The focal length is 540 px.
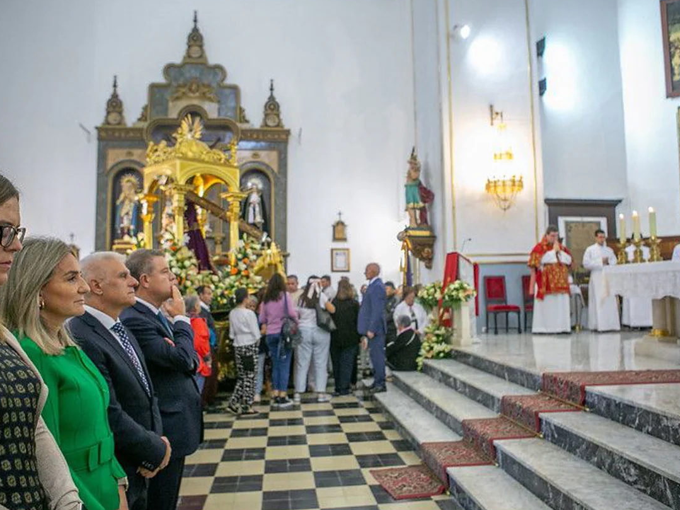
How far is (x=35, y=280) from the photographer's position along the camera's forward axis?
5.54ft

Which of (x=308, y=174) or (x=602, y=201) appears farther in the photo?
(x=308, y=174)

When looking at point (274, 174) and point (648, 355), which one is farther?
point (274, 174)

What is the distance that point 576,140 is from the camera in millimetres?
12038

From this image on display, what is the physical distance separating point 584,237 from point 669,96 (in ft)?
11.9

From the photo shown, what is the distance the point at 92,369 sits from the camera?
6.05 feet

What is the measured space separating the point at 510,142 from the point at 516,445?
7.83m

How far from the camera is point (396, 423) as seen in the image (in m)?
5.90

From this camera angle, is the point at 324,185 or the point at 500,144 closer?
the point at 500,144

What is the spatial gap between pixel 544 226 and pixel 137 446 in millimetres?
9995

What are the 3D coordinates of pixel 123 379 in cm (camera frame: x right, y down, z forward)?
(-86, 49, 218)

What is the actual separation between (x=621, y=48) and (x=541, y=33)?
6.43 feet

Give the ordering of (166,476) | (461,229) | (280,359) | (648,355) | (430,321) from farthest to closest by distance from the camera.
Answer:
(461,229) → (430,321) → (280,359) → (648,355) → (166,476)

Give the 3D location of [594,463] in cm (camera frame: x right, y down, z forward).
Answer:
(155, 126, 328)

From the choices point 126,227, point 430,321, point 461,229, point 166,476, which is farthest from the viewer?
point 126,227

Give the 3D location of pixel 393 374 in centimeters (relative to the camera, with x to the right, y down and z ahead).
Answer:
(77, 171, 776)

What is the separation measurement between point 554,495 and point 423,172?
30.6ft

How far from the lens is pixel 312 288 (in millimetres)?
7717

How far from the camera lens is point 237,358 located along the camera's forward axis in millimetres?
6823

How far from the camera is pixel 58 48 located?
13829mm

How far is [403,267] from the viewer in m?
12.8

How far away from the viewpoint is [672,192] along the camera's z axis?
38.0 ft

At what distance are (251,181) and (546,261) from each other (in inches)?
308
